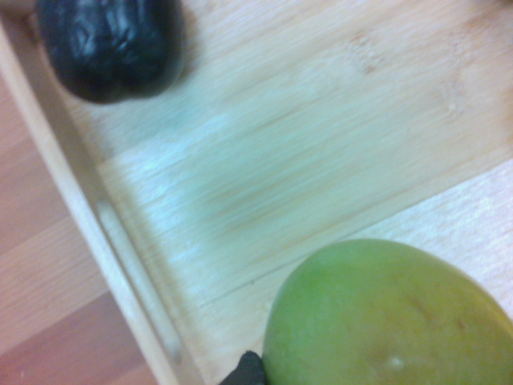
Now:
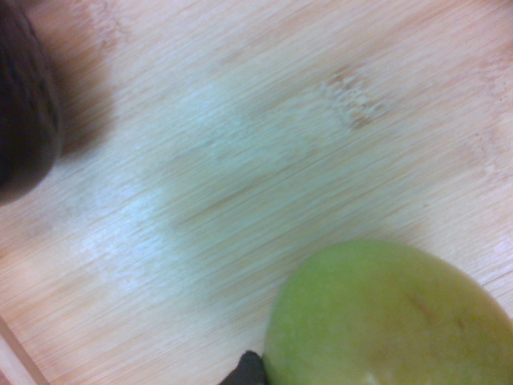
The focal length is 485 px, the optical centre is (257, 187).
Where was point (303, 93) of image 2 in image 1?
[333, 46]
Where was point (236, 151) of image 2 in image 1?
[286, 83]
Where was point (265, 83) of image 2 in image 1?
[309, 38]
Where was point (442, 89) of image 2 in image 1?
[424, 49]
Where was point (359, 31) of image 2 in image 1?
[371, 8]
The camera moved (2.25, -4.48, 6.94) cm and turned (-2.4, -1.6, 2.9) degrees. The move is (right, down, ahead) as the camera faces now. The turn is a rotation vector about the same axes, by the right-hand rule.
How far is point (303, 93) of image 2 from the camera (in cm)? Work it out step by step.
Same point in image 1: (333, 46)
Lens distortion: small
Without the rotation = (333, 46) rotated by (2.4, 1.6, -2.9) degrees = (340, 19)
Parallax in y = 19 - 93 = -74 px
Pixels from centre = 19 - 187 = -168 px
Depth = (focal length × move down - pixels from centre × move ahead) / parallax = (485 × (-4.48) - (-168) × 6.94) / (-74) = (-2172.8 - (-1165.92)) / (-74) = -1006.88 / (-74) = 13.6 cm
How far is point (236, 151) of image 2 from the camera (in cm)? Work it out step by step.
Same point in image 1: (286, 83)
Lens distortion: small
Without the rotation = (286, 83) rotated by (2.4, 1.6, -2.9) degrees = (294, 60)
Parallax in y = 60 - 151 = -91 px
Pixels from centre = 60 - 187 = -127 px
Depth = (focal length × move down - pixels from centre × move ahead) / parallax = (485 × (-4.48) - (-127) × 6.94) / (-91) = (-2172.8 - (-881.38)) / (-91) = -1291.42 / (-91) = 14.2 cm
